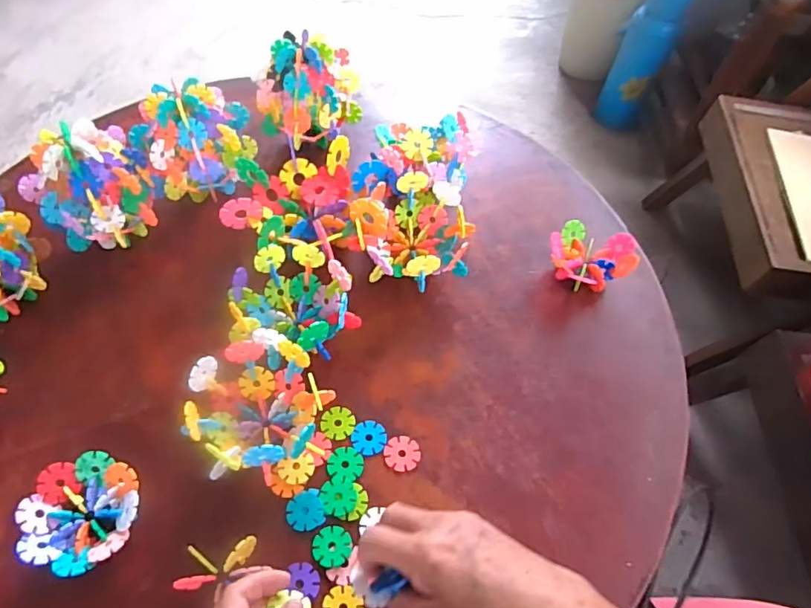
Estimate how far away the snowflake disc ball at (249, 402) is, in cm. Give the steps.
Opposite edges: (275, 331), (275, 490)
Real span ≈ 14.0 cm
Span in the image = 490 - 331 = 159 px
Focal length ≈ 530 px
Distance from the camera = focal length * real span / span in the image = 530 * 14.0 / 159 = 46.7 cm
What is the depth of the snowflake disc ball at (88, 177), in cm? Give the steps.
Opposite edges: (18, 187), (153, 187)
Real span ≈ 14.1 cm
Span in the image = 153 - 18 = 135 px
Distance from the camera = focal length * real span / span in the image = 530 * 14.1 / 135 = 55.4 cm
